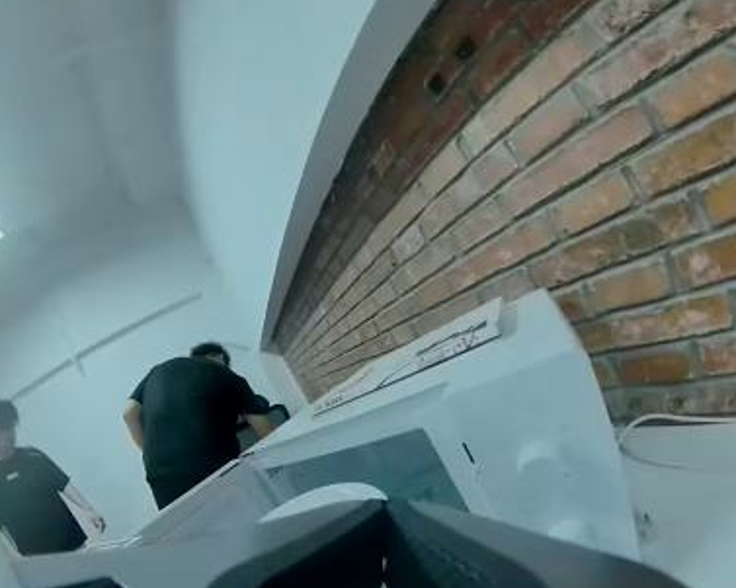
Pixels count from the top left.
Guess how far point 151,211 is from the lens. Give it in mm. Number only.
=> 2539
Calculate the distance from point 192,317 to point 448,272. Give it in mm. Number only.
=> 2478
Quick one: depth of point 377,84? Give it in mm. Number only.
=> 484
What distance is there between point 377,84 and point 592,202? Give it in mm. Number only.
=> 393
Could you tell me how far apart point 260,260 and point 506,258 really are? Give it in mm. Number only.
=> 949
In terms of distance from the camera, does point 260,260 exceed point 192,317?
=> No.
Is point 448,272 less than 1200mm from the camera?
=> Yes.
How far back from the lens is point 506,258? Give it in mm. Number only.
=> 457
